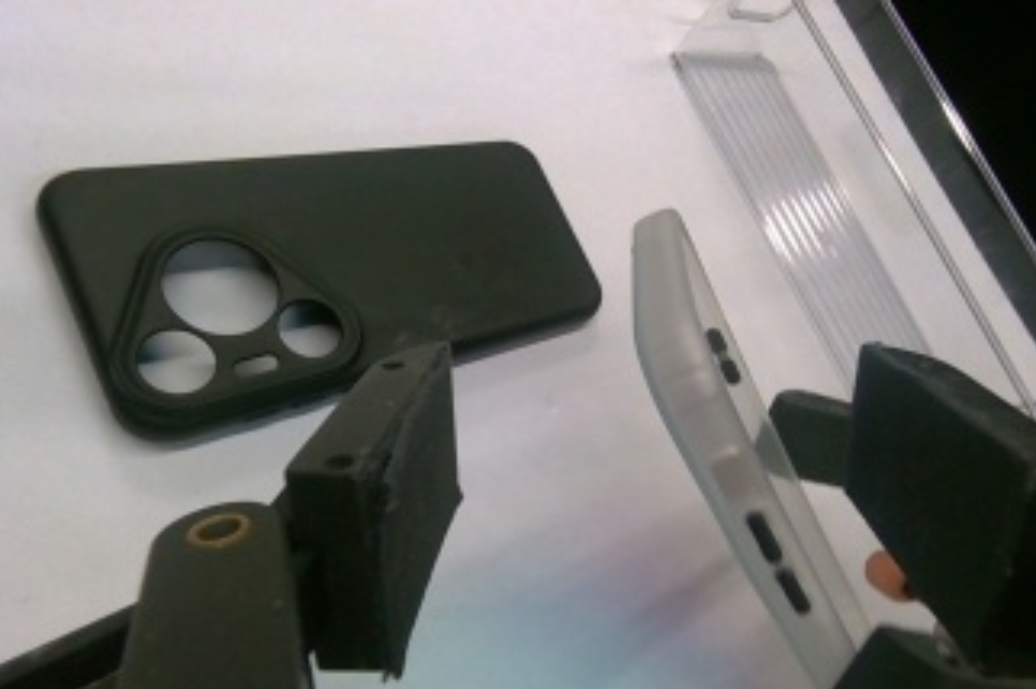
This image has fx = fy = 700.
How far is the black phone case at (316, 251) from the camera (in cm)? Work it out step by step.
Physical size ~ 16.2 cm
Opposite edges: (78, 319), (548, 186)
Size in pixels = sqrt((548 - 78)**2 + (319 - 186)**2) = 488 px
Distance = focal length * physical size / size in pixels = 700 * 16.2 / 488 = 23.2 cm
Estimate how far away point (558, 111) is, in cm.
30.9
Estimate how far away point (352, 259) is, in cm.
21.7
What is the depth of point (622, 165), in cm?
31.9
